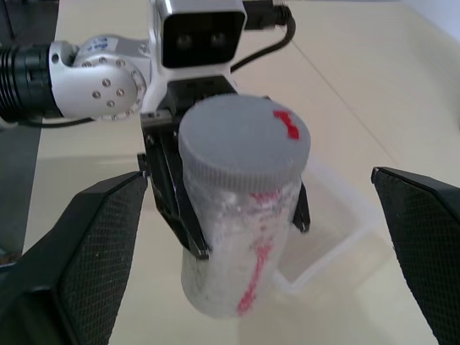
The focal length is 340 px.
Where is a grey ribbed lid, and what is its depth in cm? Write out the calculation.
Location: (239, 145)
Opposite edges: (179, 136), (309, 151)
Apparent size = sqrt((309 - 179)^2 + (151 - 136)^2) = 131 px
Physical size: about 4.4 cm
Distance from the camera = focal length * physical size / apparent size = 340 * 4.4 / 131 = 11.4 cm
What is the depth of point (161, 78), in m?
0.185
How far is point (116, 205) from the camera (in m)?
0.080
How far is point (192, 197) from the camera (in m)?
0.126
